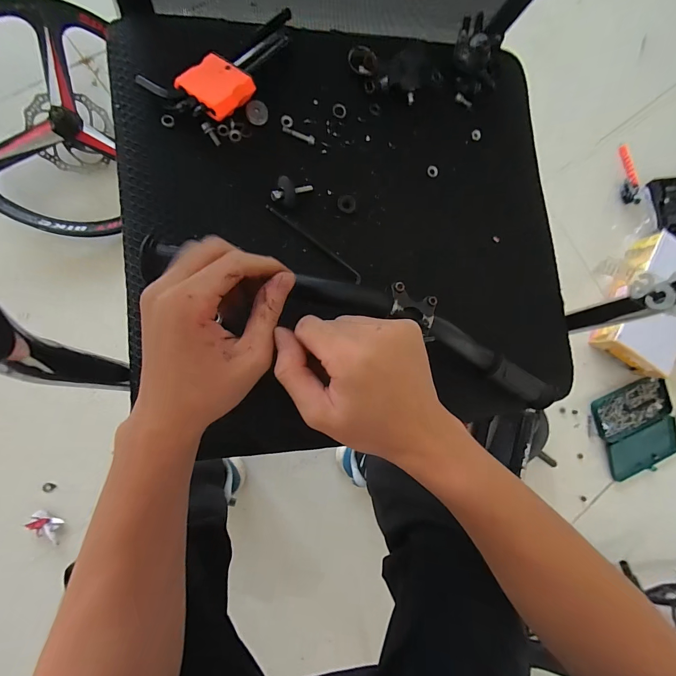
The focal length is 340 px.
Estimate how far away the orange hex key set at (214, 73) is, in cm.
32.3
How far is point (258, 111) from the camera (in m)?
0.33
